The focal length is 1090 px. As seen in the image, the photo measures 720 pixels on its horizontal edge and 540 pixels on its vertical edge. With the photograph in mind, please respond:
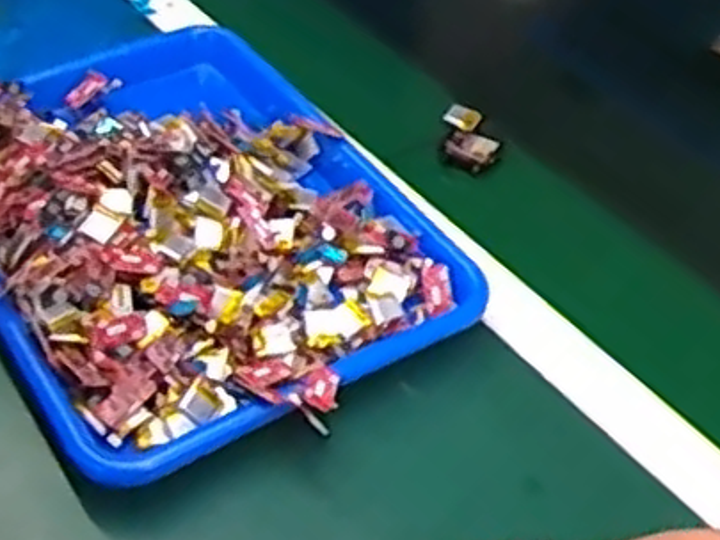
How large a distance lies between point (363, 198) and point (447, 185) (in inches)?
3.53

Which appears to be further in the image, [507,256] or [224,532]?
[507,256]

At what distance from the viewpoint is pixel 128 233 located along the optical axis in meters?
0.589

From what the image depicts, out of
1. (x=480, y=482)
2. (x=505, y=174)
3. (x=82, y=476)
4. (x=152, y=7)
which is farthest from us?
(x=152, y=7)

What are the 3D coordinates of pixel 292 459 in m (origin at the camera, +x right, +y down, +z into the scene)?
(-0.035, 0.098, 0.562)

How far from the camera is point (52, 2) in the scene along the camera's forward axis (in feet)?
2.772

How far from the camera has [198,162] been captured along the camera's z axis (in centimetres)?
62.3

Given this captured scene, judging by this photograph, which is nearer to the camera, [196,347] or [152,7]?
[196,347]

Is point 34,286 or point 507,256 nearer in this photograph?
point 34,286

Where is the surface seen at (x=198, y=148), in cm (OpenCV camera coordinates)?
(-9.4, -7.1, 62.7)

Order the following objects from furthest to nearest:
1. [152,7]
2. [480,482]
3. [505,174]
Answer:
[152,7], [505,174], [480,482]

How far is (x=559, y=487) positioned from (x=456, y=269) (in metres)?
0.132

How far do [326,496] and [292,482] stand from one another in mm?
20

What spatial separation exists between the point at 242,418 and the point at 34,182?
0.195m

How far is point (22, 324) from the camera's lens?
558 millimetres

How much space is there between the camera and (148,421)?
0.543 m

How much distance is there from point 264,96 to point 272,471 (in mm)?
333

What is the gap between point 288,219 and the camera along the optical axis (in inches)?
25.36

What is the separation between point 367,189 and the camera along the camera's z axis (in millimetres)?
655

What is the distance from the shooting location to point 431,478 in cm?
58.0

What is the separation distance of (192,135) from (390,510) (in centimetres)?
24.0

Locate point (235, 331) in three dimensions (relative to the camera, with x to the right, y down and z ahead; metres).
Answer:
(-0.066, 0.032, 0.571)

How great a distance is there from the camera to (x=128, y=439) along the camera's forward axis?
0.541 m
